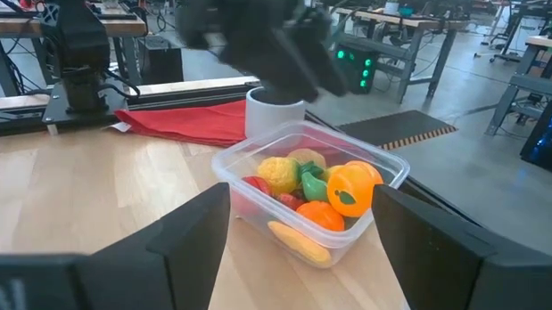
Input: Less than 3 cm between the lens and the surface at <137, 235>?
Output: Nope
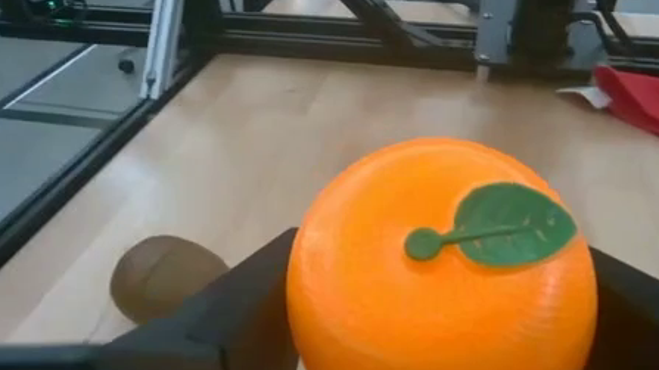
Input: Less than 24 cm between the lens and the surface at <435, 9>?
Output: Nope
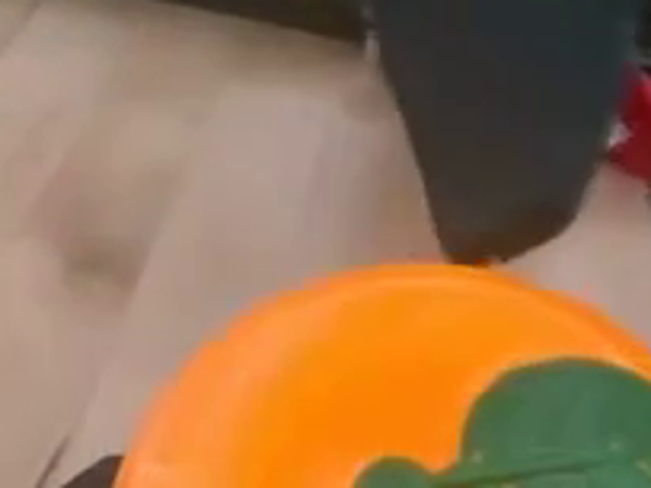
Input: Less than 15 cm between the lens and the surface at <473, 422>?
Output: Yep
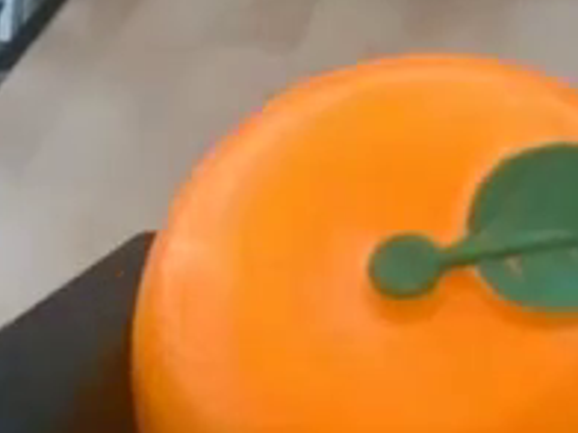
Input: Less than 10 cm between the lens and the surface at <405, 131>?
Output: Yep
